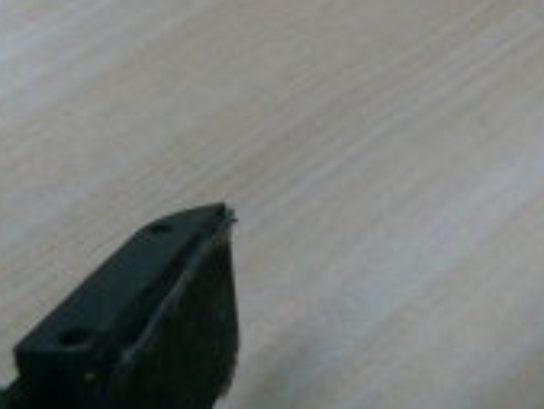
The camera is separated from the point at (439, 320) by 11.8 cm.
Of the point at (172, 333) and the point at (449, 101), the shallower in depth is the point at (172, 333).
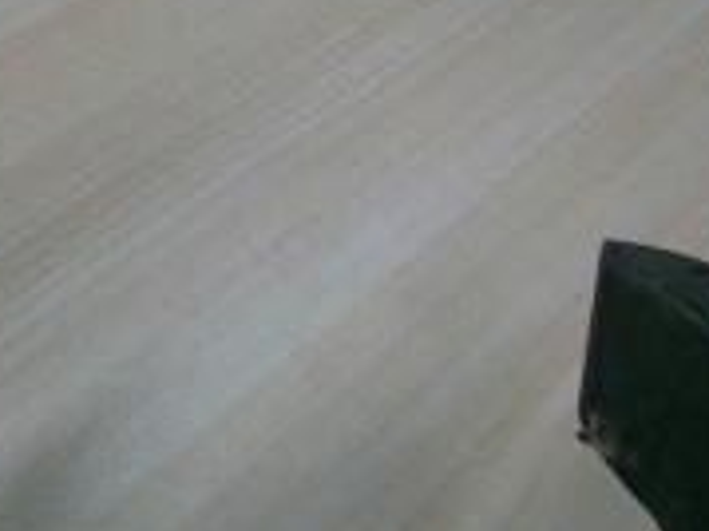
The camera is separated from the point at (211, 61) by 15.6 cm.
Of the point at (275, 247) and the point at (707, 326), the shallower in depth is the point at (707, 326).
